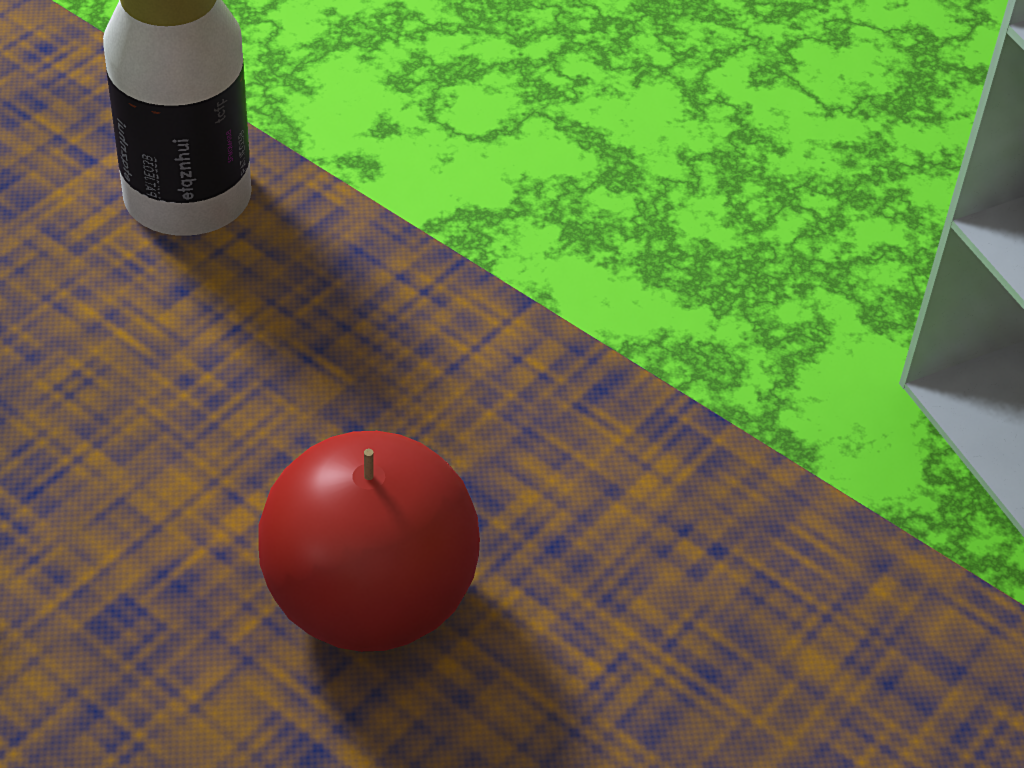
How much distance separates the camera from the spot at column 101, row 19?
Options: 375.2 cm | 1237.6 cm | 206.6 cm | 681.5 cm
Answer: 206.6 cm
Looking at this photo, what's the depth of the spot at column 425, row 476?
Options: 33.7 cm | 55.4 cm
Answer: 55.4 cm
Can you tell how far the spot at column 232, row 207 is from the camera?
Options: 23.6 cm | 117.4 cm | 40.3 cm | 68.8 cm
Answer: 68.8 cm
